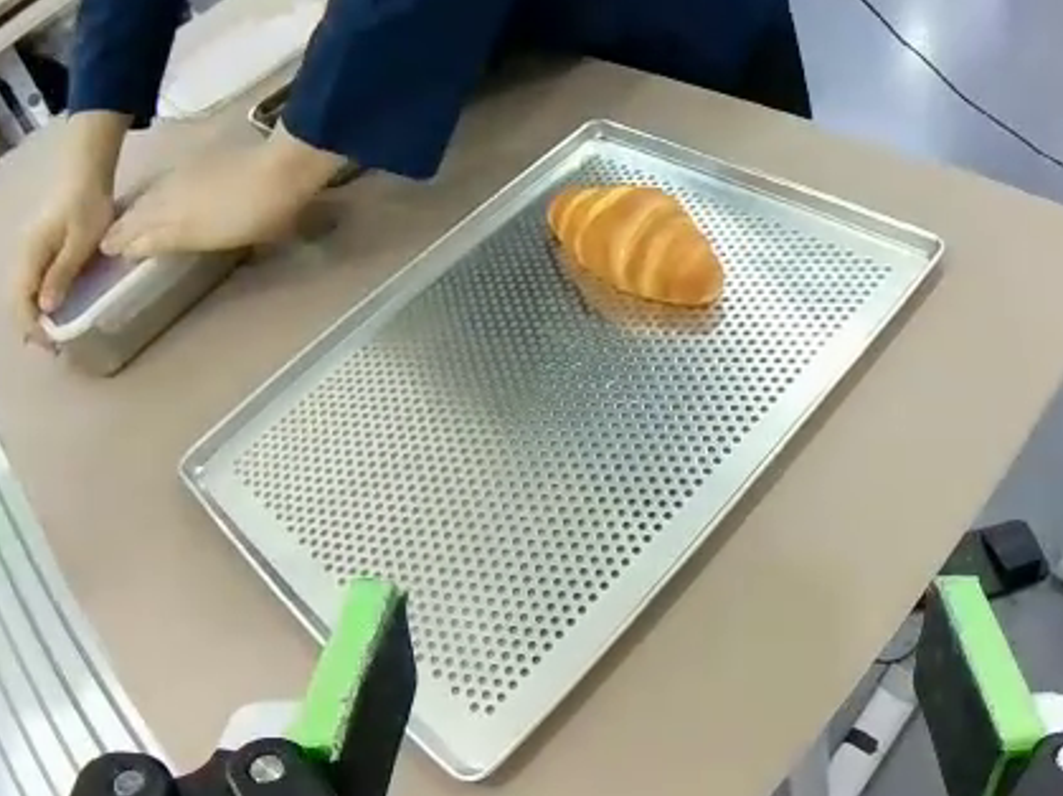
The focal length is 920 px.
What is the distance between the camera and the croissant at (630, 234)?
21.5 inches
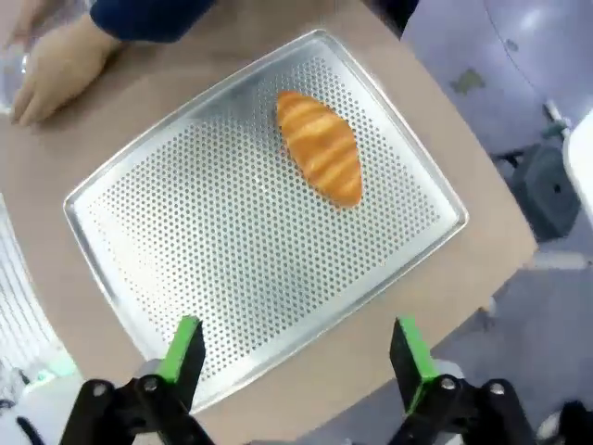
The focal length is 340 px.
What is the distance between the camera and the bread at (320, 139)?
12.7 inches
